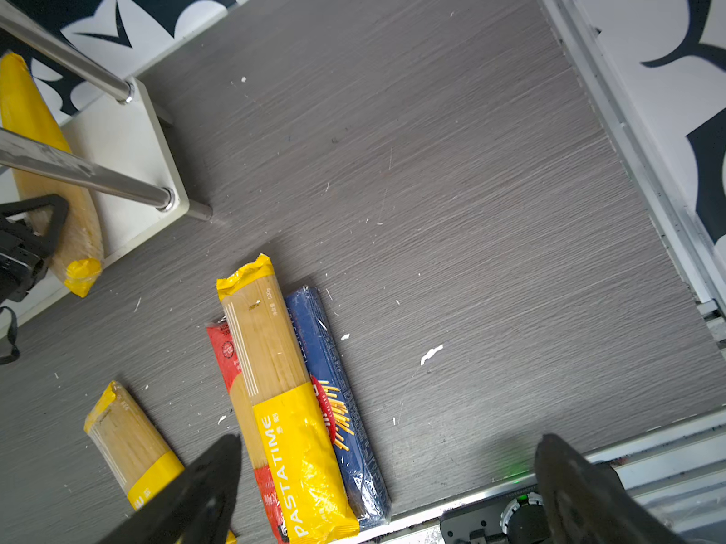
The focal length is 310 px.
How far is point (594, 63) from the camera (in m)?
0.362
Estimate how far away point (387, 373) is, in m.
0.388
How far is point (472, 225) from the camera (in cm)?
37.9
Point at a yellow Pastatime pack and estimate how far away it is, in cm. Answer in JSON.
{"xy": [303, 465], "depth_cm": 34.1}
